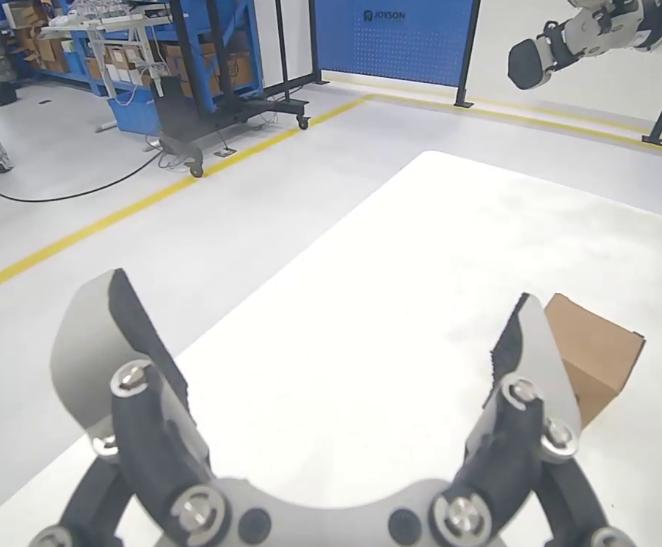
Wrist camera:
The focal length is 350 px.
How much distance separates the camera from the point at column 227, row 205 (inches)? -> The depth is 72.2 inches.
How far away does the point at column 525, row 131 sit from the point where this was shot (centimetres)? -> About 260.1 centimetres from the camera.
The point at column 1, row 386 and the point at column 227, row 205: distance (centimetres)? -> Roughly 116.9 centimetres.
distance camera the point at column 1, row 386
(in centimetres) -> I'd say 103.7 centimetres.
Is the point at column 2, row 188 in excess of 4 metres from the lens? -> no
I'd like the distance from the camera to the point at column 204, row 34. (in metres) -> I'd say 2.369 metres.
